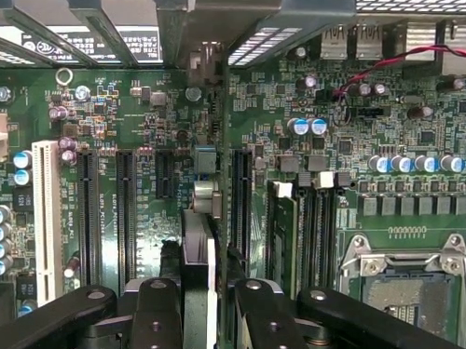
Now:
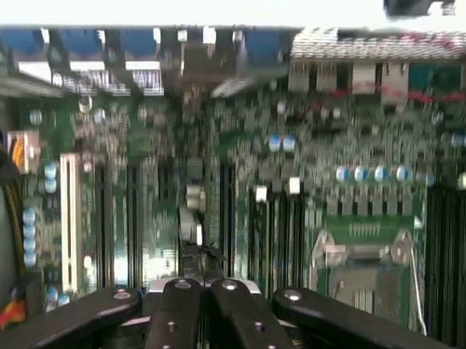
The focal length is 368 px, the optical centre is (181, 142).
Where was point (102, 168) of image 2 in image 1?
[86, 156]
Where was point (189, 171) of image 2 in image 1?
[197, 162]
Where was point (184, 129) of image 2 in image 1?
[187, 110]
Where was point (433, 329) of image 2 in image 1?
out of view
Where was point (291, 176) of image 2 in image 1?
[321, 167]
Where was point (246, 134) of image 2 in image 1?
[265, 115]
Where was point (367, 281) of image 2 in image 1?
[410, 293]
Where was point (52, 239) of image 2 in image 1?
[26, 243]
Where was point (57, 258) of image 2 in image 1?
[31, 266]
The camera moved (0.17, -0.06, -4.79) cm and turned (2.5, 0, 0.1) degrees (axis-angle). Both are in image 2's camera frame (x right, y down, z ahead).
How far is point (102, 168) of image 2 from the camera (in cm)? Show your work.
Same point in image 1: (86, 156)
Lens distortion: small
Without the rotation = (86, 156) rotated by (-2.5, 0, -0.1) degrees = (86, 172)
Shift in x = 86 − 102 = -16 px
Pixels from centre = 86 − 181 = -95 px
Depth = (focal length × move right − pixels from centre × move ahead) ÷ shift = (368 × 0.17 − (-95) × (-4.79)) ÷ (-16) = (62.56 − 455.05) ÷ (-16) = -392.49 ÷ (-16) = 24.5 cm
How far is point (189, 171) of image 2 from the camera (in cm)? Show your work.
Same point in image 1: (197, 162)
Lens distortion: small
Without the rotation = (197, 162) rotated by (-2.5, 0, -0.1) degrees = (197, 178)
Shift in x = 197 − 189 = 8 px, too small to triangulate
Depth ≈ 24.2 cm
